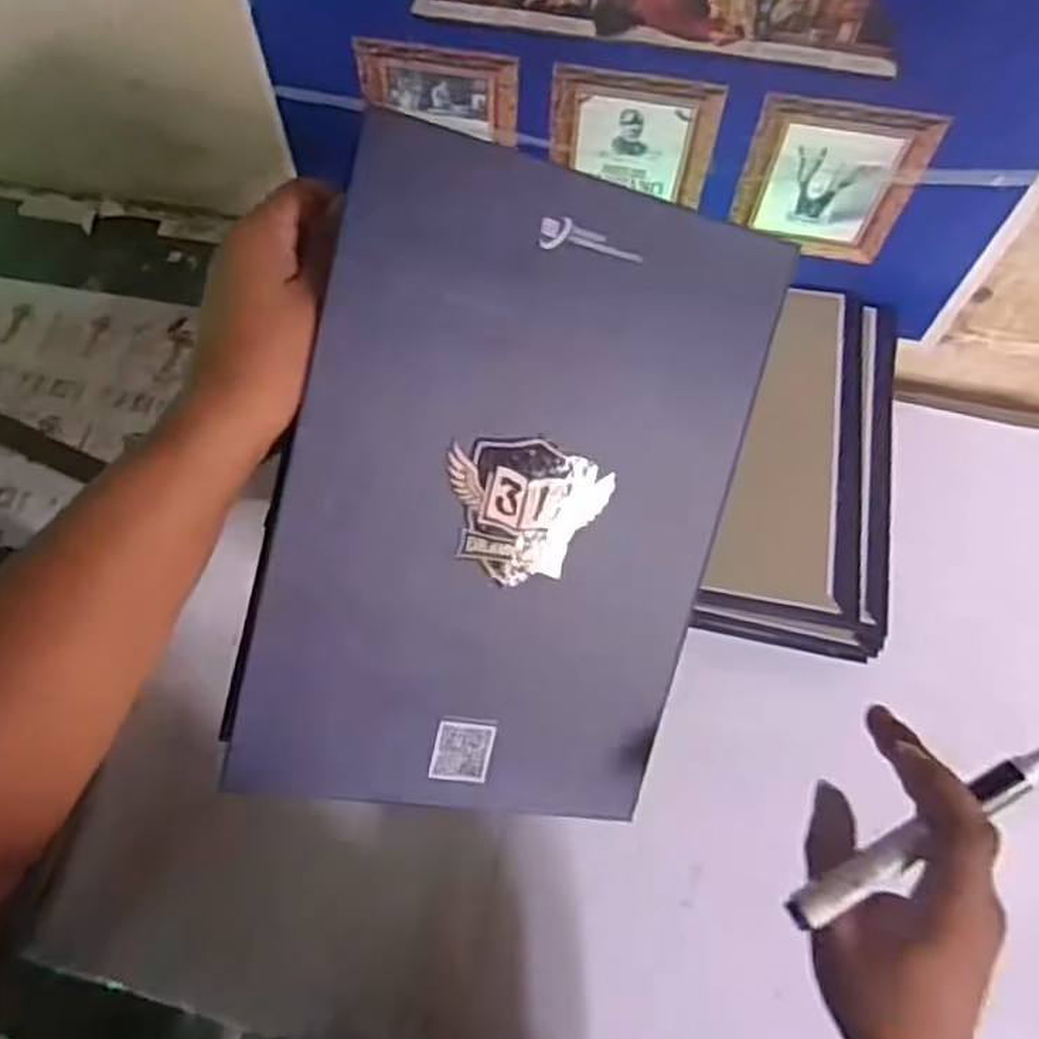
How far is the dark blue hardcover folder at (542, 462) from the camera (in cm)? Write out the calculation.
Endpoints: (582, 172), (433, 804)
Actual size ≈ 30.1 cm
Apparent size = √((582 - 433)² + (804 - 172)²) = 649 px
Focal length ≈ 860 px
Distance from the camera = focal length · actual size / apparent size = 860 · 30.1 / 649 = 39.9 cm
